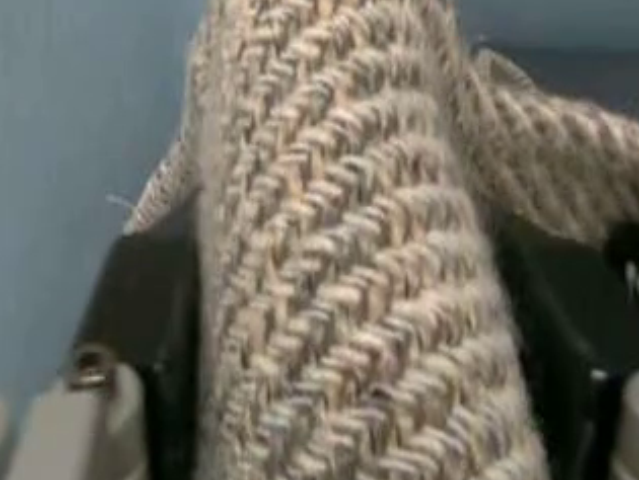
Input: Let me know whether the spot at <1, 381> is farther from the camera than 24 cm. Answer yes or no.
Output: Yes.
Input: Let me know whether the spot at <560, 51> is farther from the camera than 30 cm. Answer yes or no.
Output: Yes.
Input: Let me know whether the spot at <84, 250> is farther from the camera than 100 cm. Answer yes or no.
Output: No.
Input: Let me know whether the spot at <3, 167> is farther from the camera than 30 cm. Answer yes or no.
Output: Yes.
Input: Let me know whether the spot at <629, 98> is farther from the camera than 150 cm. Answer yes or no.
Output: No.
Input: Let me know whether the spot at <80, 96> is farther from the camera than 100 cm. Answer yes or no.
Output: No.
